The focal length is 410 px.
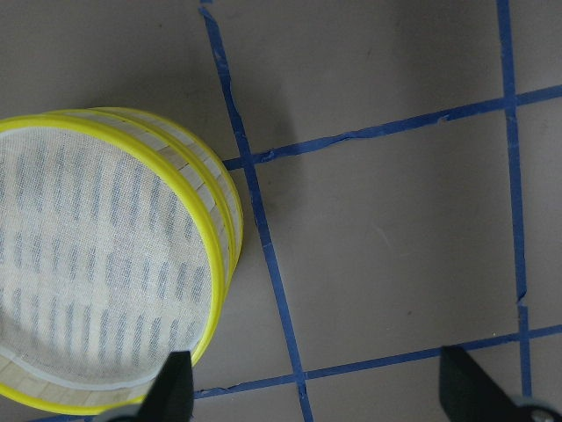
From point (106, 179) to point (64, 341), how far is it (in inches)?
5.59

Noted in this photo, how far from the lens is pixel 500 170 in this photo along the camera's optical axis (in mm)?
371

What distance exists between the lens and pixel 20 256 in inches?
12.20

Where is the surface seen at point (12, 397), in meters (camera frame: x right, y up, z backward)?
(-0.200, -0.138, -0.300)

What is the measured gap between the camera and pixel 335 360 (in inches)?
16.92

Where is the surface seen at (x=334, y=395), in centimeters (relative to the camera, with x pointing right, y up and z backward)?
(5.6, -19.9, -44.2)

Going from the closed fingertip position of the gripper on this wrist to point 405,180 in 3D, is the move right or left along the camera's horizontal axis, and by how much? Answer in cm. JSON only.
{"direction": "right", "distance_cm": 10.0}

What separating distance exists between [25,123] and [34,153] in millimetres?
41

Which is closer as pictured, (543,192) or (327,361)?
(543,192)

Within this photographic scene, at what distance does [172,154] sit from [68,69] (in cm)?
15.5

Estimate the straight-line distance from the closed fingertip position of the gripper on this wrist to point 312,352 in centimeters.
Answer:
28.3

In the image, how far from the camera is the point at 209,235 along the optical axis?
0.26 metres

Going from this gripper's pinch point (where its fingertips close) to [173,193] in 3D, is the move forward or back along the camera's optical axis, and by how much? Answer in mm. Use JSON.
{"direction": "forward", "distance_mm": 133}

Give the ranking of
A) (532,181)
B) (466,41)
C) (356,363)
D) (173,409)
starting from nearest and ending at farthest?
(173,409)
(466,41)
(532,181)
(356,363)

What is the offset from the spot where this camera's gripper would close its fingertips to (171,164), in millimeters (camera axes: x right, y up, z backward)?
(-84, 88, -104)

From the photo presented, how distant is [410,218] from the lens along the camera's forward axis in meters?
0.39

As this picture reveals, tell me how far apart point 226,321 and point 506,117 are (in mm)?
326

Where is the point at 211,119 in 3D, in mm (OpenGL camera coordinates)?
(-64, 82, -363)

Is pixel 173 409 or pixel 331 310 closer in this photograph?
pixel 173 409

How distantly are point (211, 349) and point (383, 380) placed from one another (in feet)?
0.61

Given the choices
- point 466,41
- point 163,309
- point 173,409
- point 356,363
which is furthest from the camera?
point 356,363

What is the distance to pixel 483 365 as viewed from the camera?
0.43 metres

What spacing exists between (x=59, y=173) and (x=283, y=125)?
0.18m

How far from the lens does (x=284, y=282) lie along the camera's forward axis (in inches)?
15.99

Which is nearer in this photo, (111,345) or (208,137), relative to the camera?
(111,345)

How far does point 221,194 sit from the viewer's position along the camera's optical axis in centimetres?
32.4

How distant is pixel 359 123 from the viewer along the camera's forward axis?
0.36 metres
